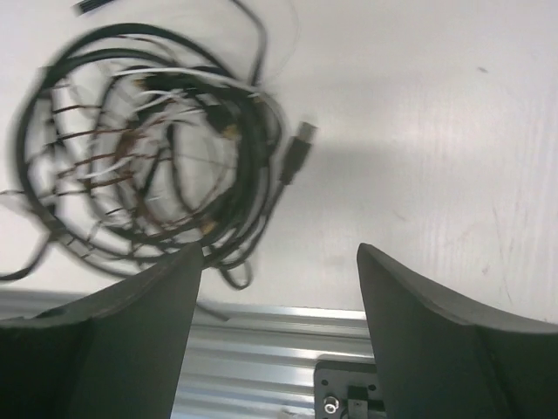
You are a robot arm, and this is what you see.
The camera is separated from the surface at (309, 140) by 25.7 cm.
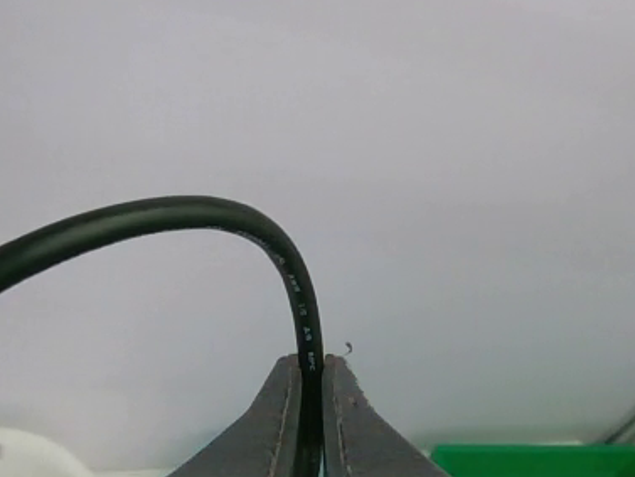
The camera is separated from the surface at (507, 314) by 68.4 cm.
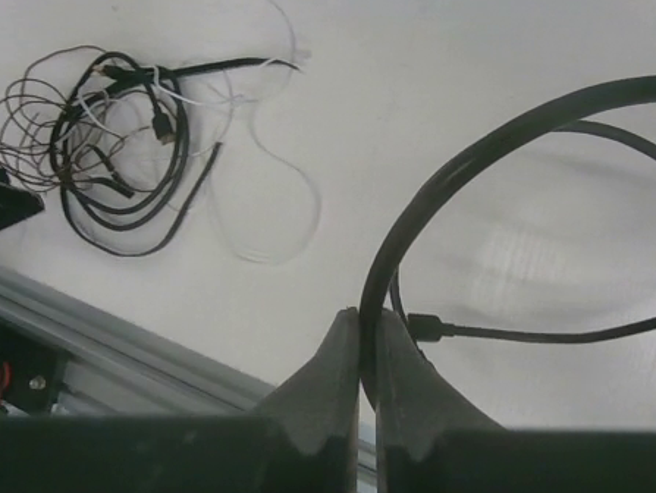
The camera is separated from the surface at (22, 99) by 59.6 cm.
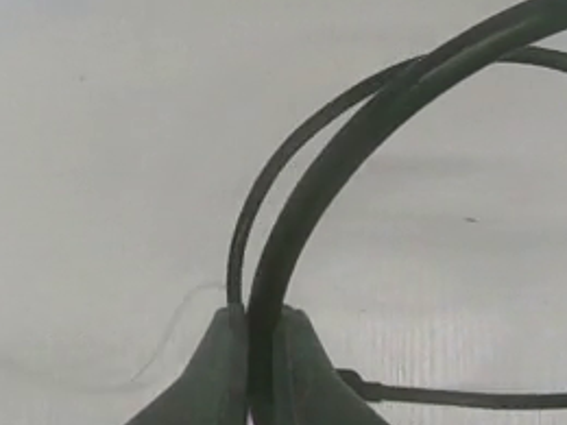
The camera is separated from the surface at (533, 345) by 42.4 cm.
